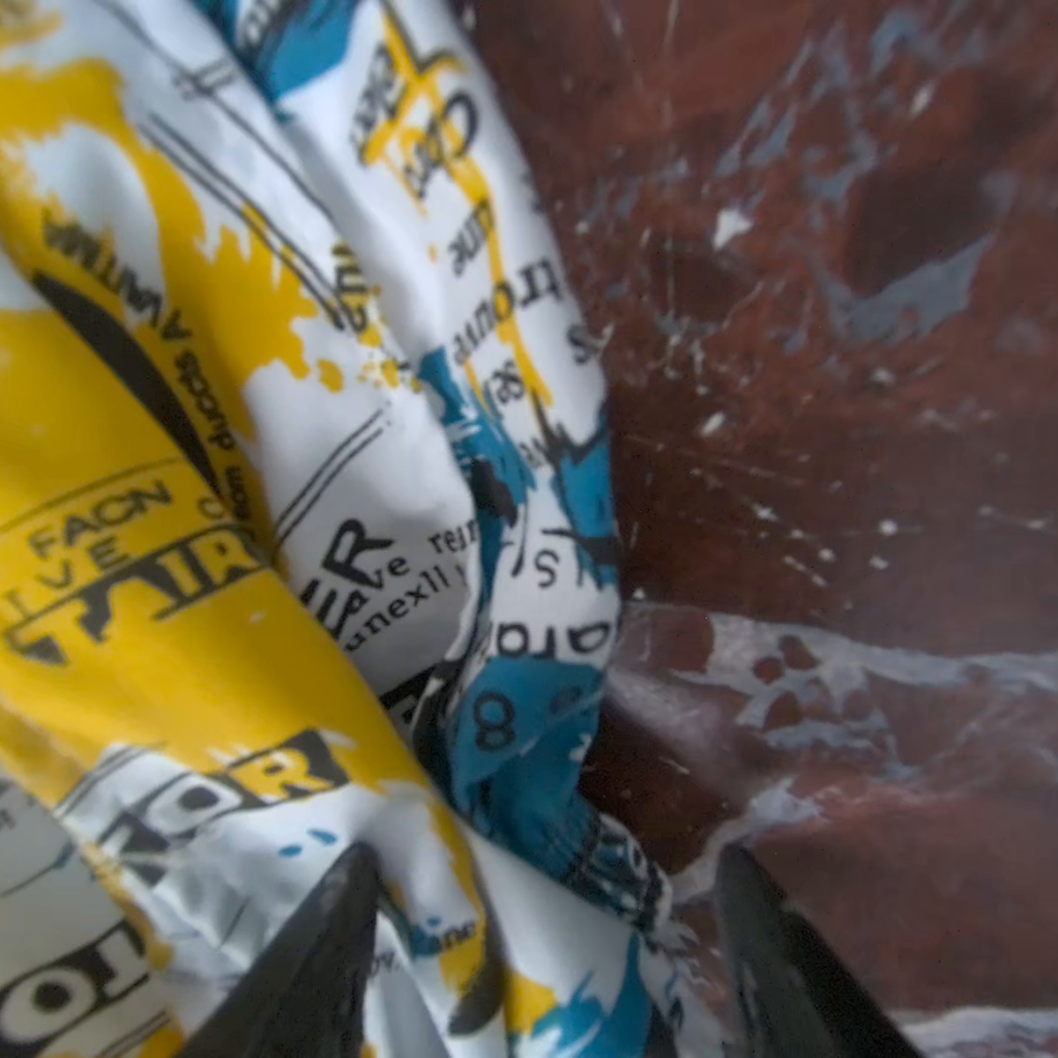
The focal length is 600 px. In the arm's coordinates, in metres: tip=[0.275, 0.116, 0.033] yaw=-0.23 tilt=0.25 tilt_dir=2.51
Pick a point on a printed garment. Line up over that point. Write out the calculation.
Printed garment: pixel (503, 365)
Where the gripper would land: (533, 871)
Gap right in the picture ≈ -0.006 m
Gap up in the picture ≈ 0.071 m
Picture right, in the arm's axes = (cos(yaw), sin(yaw)) = (cos(-0.23), sin(-0.23)) = (0.974, -0.228)
Picture up, in the arm's axes = (-sin(yaw), cos(yaw)) = (0.228, 0.974)
Move = gap right × picture right + gap up × picture up = -0.006 × (0.974, -0.228) + 0.071 × (0.228, 0.974) = (0.010, 0.071) m
Target = tip + move = (0.275, 0.116) + (0.010, 0.071) = (0.285, 0.187) m
Distance to move = √(0.010² + 0.071²) = 0.072 m
Lined up already (within 0.02 m)? 0.072 ≥ 0.02, so no
